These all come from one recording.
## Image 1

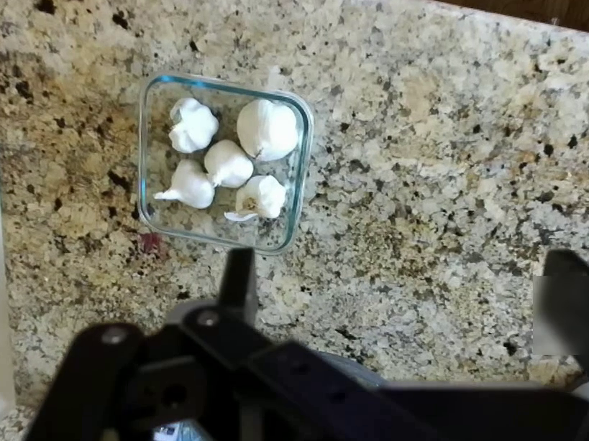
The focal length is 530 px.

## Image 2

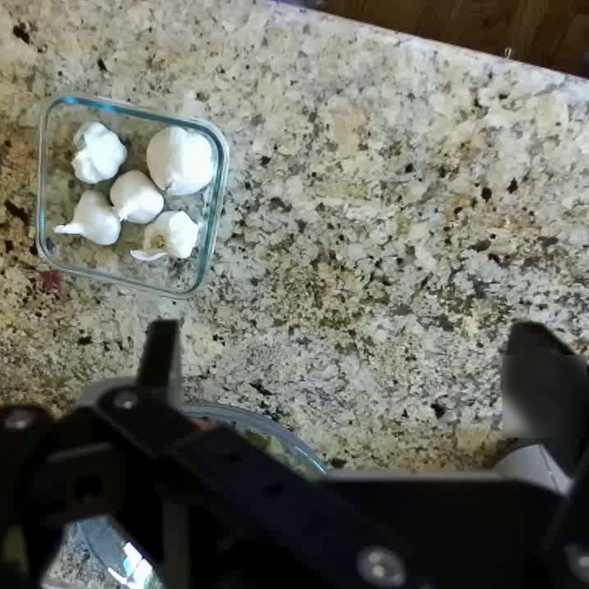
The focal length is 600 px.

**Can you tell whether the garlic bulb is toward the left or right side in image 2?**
left

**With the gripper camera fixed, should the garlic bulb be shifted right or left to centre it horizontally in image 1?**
right

